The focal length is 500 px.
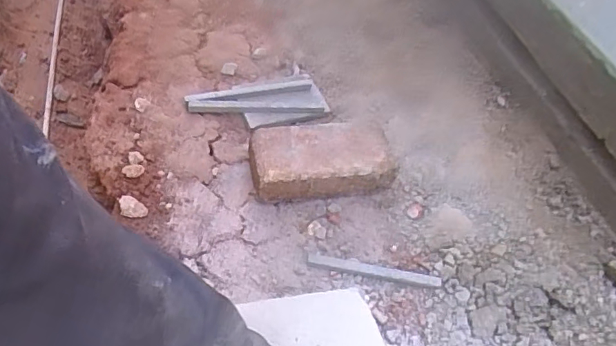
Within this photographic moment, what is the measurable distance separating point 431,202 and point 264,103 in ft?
1.01

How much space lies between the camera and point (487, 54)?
974mm

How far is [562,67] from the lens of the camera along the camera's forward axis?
85.7cm

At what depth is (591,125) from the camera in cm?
79.4

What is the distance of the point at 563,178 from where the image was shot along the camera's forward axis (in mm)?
835

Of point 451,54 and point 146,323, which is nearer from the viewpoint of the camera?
point 146,323

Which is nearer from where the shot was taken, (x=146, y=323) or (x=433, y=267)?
(x=146, y=323)

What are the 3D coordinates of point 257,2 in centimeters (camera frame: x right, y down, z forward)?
(-11.1, -36.5, 104.0)

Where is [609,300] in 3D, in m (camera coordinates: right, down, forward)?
(0.388, 0.166, 0.717)

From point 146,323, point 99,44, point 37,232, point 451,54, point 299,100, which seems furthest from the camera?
point 99,44

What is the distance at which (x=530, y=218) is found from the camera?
793mm

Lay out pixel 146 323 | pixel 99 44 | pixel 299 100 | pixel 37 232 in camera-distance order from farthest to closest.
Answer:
pixel 99 44
pixel 299 100
pixel 146 323
pixel 37 232

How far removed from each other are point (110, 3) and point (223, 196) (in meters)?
0.55

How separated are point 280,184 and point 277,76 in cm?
27.9

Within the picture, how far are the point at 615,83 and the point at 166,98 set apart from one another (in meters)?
0.67

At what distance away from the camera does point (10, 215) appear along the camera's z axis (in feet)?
0.51

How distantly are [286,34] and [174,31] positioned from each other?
0.737 feet

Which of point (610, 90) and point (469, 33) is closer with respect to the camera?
point (610, 90)

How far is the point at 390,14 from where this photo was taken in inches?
41.42

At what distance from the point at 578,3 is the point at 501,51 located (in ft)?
0.49

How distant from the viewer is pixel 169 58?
867 mm

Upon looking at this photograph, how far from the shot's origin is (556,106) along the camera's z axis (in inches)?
33.81

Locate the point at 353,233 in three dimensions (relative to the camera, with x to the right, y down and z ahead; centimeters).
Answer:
(6.3, 8.8, 74.5)
